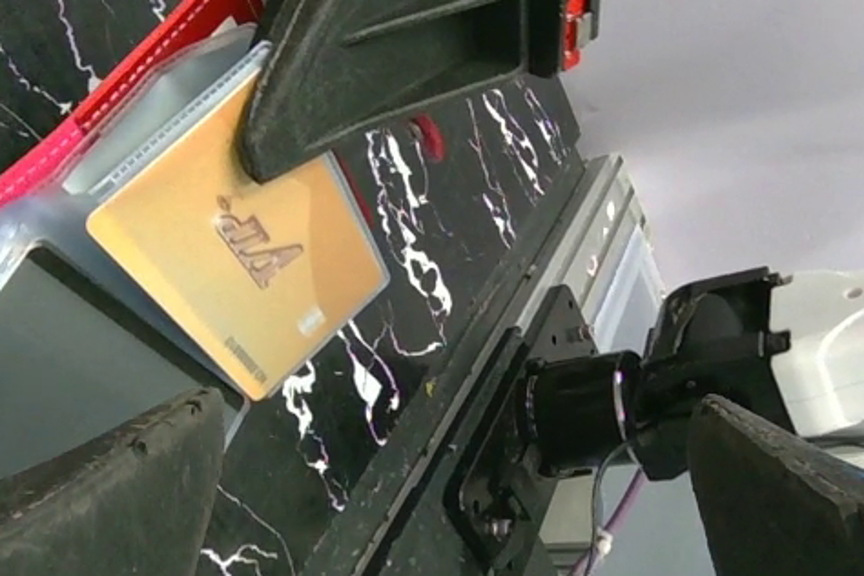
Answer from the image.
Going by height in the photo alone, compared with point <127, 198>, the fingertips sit lower.
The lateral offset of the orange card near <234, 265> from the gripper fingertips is 55 millimeters left.
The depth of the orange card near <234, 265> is 195 millimeters.
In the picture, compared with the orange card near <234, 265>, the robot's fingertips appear lower.
